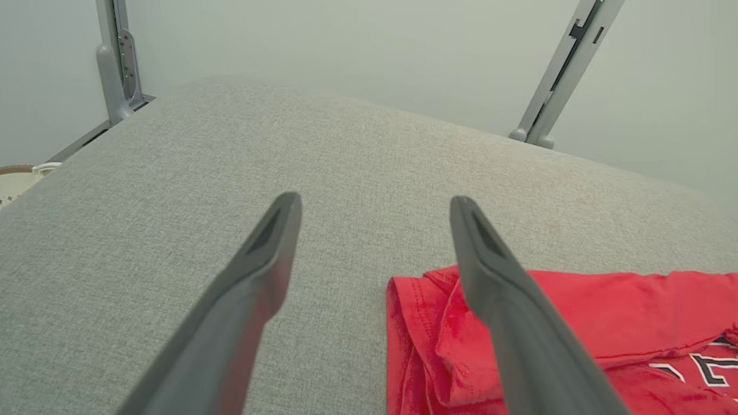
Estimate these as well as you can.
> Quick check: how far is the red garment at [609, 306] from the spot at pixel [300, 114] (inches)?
14.7 inches
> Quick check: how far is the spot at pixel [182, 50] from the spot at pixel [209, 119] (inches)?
24.1 inches
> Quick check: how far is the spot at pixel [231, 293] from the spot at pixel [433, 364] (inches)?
7.0 inches
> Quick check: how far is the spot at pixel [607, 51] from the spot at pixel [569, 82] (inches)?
3.7 inches
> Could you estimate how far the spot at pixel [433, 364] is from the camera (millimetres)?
221 millimetres
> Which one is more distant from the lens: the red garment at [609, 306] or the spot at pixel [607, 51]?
the spot at pixel [607, 51]
